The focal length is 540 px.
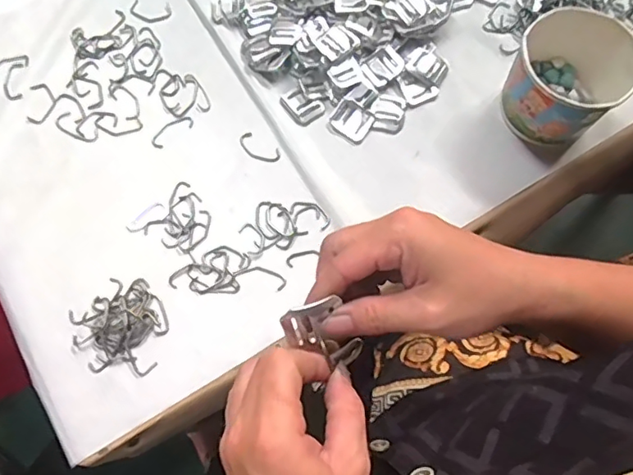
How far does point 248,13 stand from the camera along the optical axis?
50.2cm

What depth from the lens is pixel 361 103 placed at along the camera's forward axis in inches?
18.84

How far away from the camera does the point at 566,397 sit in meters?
0.250

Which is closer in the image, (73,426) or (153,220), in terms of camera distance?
(73,426)

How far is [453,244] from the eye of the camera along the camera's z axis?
26.9 centimetres

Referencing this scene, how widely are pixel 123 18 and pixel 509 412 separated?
0.472 m

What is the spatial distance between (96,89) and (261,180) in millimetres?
175

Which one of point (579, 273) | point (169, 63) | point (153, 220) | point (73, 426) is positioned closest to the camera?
point (579, 273)

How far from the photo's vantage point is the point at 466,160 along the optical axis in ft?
1.537

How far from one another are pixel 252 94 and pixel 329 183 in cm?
11.0

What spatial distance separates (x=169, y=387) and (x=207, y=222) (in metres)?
0.134

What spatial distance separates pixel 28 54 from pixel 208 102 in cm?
17.5

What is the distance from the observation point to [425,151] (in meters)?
0.469

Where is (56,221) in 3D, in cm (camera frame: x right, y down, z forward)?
(-21.4, -1.3, 44.2)

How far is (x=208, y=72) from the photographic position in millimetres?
491

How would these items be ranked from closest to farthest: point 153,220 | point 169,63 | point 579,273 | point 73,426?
point 579,273 → point 73,426 → point 153,220 → point 169,63

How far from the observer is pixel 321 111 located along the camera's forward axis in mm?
481

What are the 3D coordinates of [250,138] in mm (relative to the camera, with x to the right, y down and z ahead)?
(-58, -86, 470)

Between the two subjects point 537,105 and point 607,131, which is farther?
point 607,131

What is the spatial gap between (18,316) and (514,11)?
51.5 cm

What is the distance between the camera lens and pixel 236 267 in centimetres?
43.3

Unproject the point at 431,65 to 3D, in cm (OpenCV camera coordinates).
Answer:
(10.5, -15.7, 49.2)
